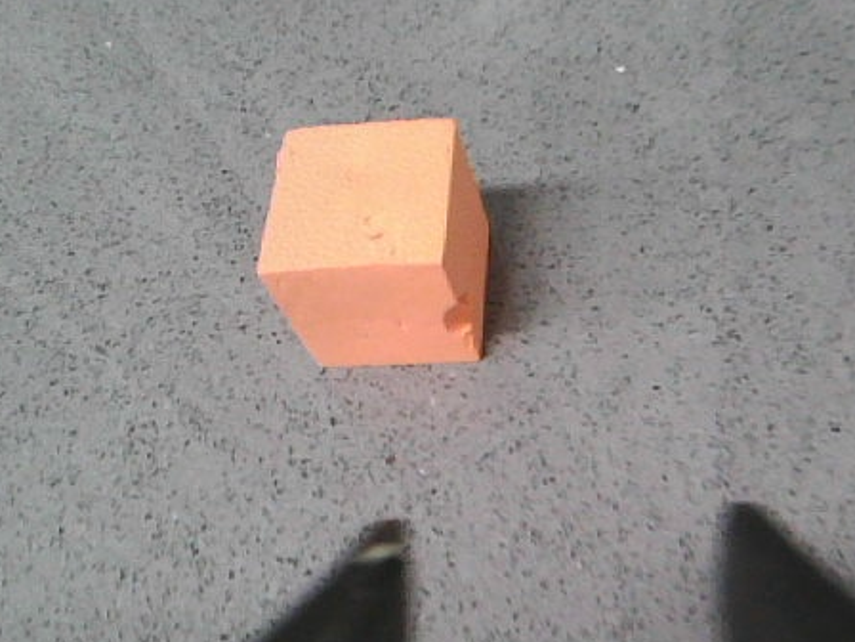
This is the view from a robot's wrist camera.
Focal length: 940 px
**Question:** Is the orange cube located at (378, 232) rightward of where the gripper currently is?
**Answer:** no

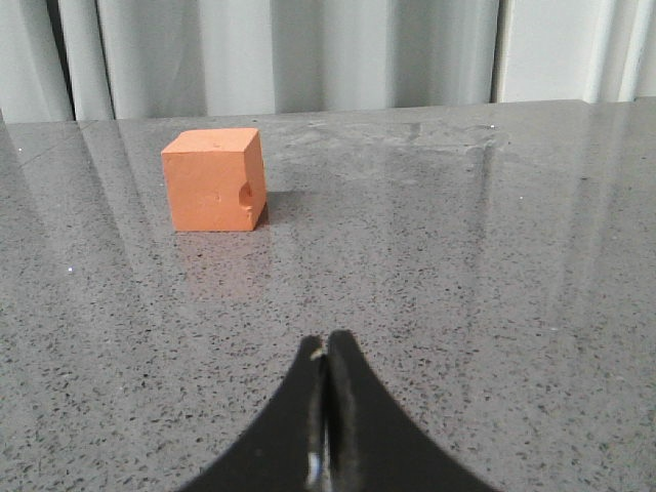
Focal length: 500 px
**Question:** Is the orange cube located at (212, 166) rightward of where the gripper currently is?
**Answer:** no

